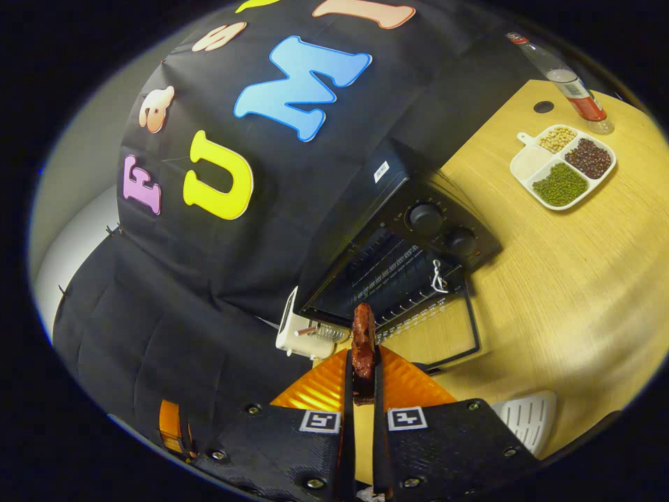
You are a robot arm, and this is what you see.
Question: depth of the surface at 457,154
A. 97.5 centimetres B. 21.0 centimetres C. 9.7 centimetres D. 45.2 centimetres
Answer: D

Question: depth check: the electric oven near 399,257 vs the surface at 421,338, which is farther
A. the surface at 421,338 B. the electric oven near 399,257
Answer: B

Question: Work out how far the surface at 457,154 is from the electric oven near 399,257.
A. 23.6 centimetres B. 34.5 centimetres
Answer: B

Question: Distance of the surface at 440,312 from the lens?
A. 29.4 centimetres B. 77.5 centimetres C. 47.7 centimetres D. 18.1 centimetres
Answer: A

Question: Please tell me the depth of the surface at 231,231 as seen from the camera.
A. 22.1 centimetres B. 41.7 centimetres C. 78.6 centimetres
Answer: C

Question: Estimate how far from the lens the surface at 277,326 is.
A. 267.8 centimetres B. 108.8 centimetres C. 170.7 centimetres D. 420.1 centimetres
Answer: B

